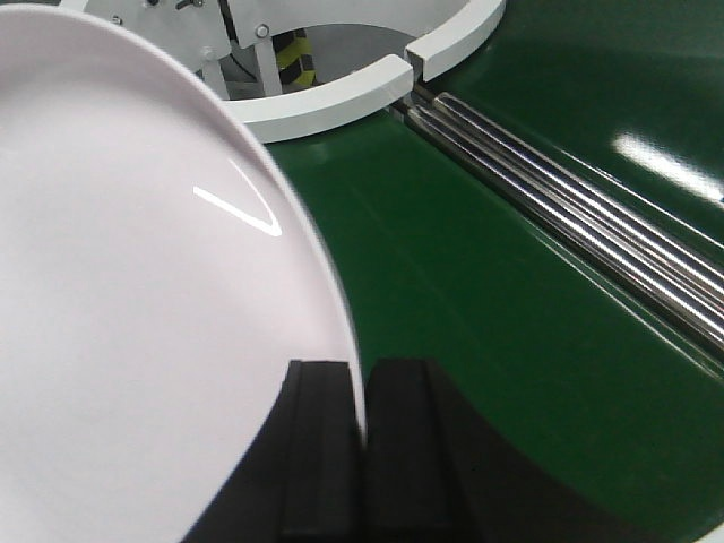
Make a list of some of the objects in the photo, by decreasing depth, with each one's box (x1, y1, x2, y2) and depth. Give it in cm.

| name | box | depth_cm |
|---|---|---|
| white curved plastic part | [406, 0, 506, 81] | 65.4 |
| white curved plastic part | [227, 55, 413, 141] | 62.2 |
| metal rail | [405, 89, 724, 359] | 49.1 |

